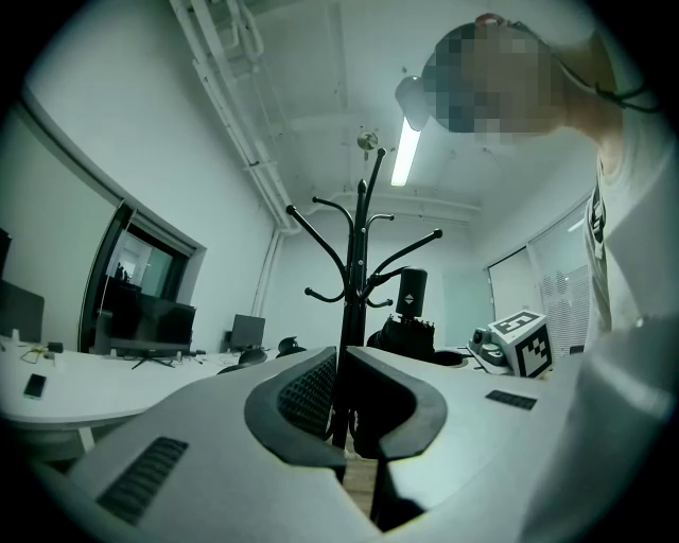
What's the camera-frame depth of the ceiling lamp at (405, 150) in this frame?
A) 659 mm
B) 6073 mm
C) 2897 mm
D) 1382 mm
D

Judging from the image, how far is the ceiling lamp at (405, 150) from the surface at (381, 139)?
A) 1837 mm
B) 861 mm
B

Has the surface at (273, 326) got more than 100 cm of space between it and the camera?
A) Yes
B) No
A

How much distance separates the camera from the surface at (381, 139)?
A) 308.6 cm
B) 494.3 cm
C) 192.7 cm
C

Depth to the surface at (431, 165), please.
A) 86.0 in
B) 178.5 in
A

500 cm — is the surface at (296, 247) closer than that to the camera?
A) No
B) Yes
B

